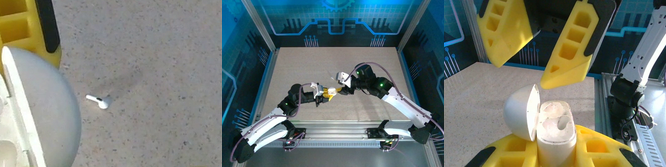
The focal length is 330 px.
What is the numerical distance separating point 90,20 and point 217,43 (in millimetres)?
203

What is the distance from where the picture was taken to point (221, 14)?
54.9 centimetres

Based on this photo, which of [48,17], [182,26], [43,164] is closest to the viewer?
[43,164]

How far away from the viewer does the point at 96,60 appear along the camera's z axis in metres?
0.461

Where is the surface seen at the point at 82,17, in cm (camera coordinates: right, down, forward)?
(-4.3, -10.1, 49.3)

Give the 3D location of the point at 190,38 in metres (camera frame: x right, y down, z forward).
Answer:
(0.125, -0.071, 0.512)

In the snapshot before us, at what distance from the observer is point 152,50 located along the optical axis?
1.597 ft

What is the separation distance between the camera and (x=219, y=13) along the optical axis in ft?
1.799

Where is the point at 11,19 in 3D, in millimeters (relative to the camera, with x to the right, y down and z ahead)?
(-36, -23, 118)

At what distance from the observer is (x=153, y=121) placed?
0.434 m

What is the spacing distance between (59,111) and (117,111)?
0.335 metres

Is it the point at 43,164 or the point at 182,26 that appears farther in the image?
the point at 182,26

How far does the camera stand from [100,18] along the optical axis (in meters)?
0.499

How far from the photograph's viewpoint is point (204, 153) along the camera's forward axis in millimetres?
427

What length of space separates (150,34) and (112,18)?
0.209 ft

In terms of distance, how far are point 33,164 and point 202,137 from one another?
1.198 ft

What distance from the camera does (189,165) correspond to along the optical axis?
415 mm

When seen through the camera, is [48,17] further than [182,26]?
No

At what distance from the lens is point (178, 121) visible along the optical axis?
0.441m

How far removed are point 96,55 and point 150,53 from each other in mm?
81

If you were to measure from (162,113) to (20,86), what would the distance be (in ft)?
1.180

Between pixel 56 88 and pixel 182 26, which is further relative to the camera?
pixel 182 26

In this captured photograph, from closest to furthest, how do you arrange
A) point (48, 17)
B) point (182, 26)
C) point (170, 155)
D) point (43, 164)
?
point (43, 164)
point (48, 17)
point (170, 155)
point (182, 26)
